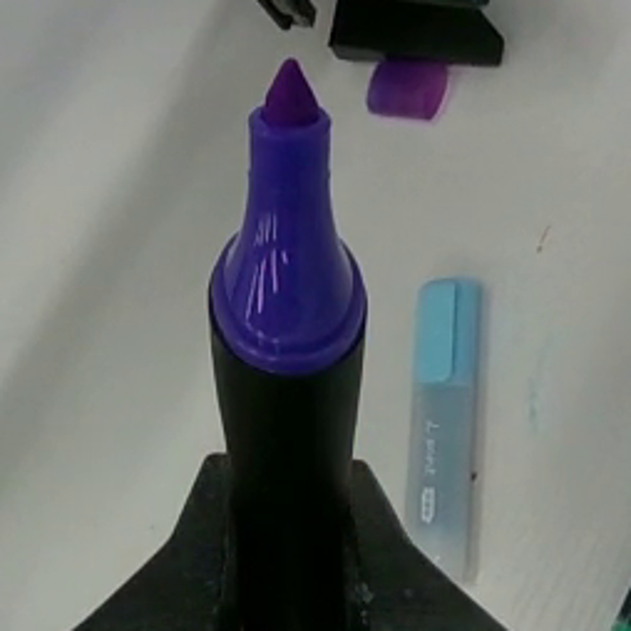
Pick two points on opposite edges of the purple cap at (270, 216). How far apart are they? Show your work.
True span ~ 2.6 cm
Edge pixels: (251, 119), (303, 374)
Apparent span = sqrt((303 - 251)**2 + (374 - 119)**2) = 260 px
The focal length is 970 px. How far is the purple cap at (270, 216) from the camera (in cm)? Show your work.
Distance from the camera = focal length * true span / apparent span = 970 * 2.6 / 260 = 9.7 cm
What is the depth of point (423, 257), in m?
0.404
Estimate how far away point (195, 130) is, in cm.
50.3
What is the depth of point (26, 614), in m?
0.443
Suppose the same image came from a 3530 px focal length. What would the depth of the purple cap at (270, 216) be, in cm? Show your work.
Distance from the camera = focal length * true span / apparent span = 3530 * 2.6 / 260 = 35.3 cm
